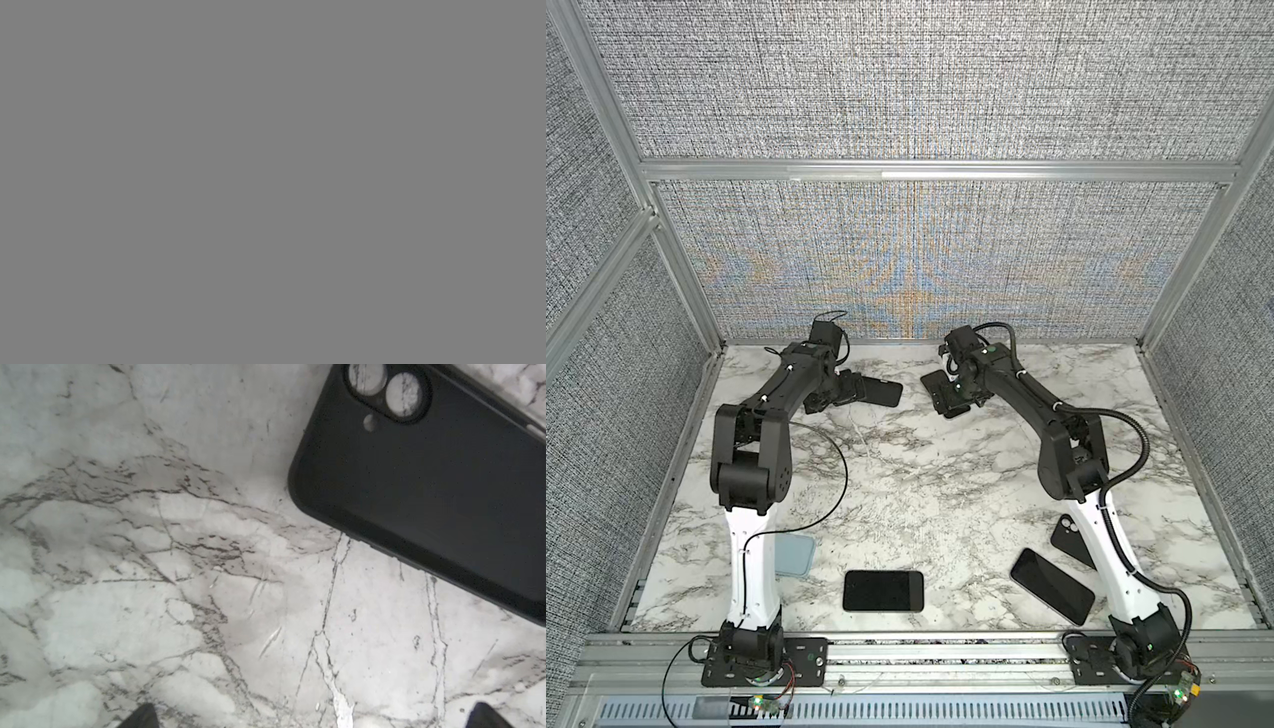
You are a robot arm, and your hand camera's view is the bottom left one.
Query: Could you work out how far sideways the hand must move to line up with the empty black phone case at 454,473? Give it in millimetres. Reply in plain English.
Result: Best guess: 67 mm to the right.
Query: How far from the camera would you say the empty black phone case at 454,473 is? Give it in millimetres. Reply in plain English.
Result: Roughly 149 mm from the viewpoint.
